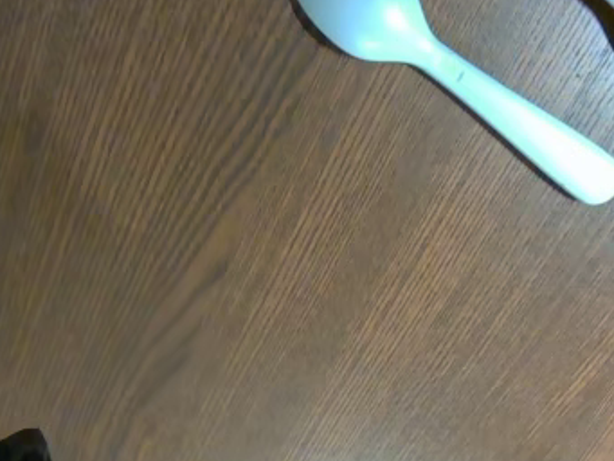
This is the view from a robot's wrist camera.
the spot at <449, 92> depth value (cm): 23.3
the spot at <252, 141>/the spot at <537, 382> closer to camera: spot at <252, 141>
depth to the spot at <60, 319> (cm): 26.7
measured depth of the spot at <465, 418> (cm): 29.4
